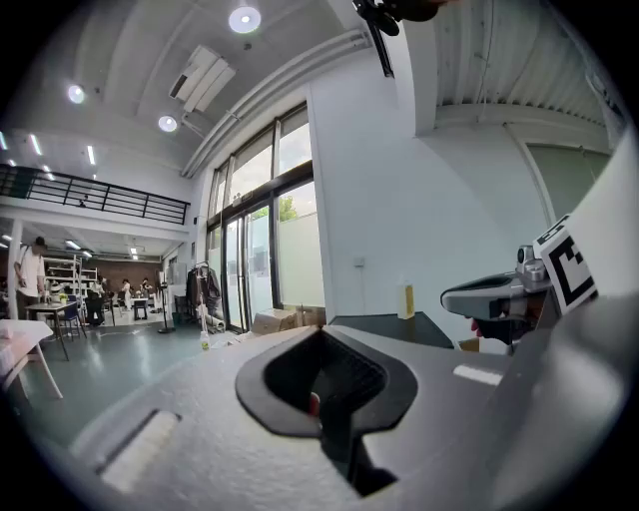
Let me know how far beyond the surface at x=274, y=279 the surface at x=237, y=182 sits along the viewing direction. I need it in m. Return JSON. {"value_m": 0.92}
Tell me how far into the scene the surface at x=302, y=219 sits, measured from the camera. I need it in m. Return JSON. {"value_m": 2.05}
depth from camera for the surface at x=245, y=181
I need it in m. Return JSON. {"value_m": 2.90}
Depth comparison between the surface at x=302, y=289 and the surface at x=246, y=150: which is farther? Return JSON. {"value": "surface at x=246, y=150"}
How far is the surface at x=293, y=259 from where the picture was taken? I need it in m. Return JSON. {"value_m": 2.07}
